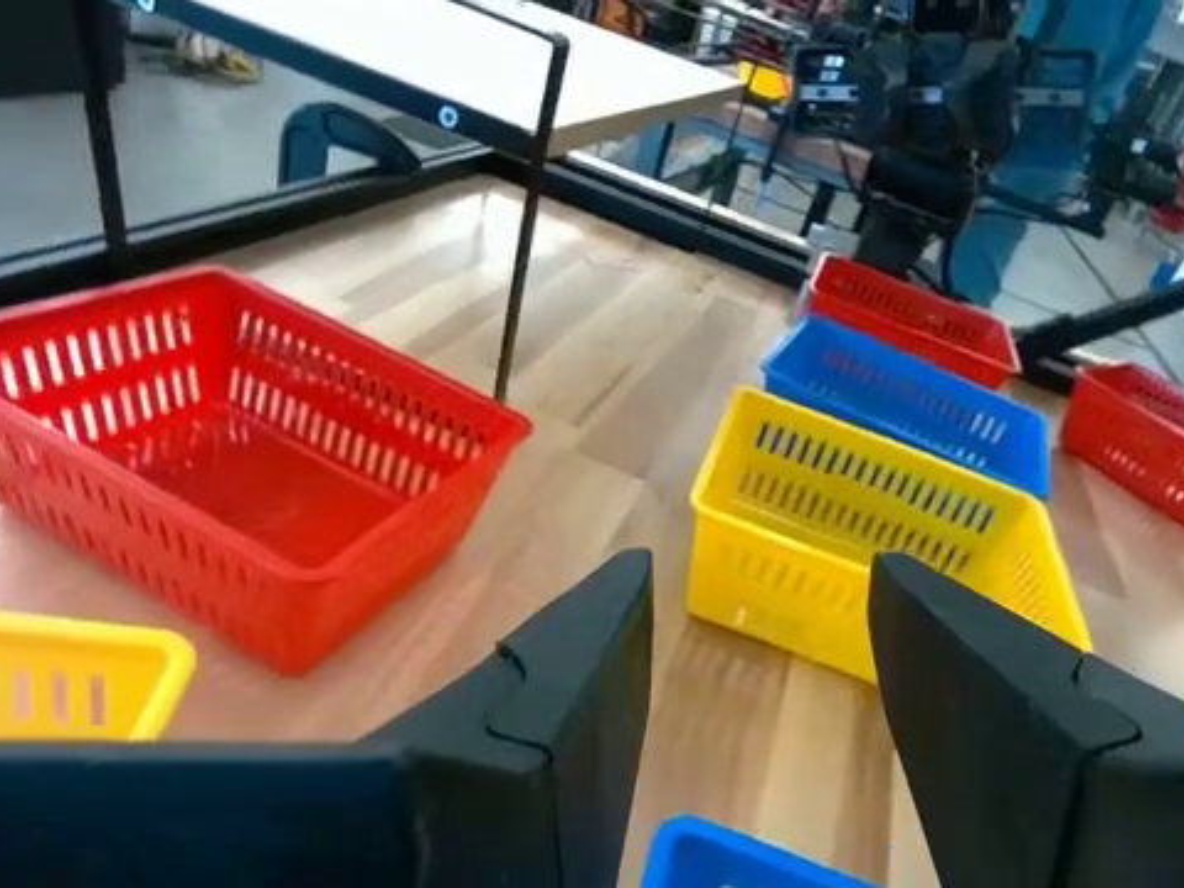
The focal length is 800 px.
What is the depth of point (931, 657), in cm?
8.4
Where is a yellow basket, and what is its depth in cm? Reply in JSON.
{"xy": [815, 494], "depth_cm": 39.0}
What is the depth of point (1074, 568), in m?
0.45
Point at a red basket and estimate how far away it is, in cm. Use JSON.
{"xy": [223, 442], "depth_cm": 31.5}
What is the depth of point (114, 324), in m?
0.28
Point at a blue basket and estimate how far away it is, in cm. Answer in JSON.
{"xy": [832, 368], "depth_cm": 49.8}
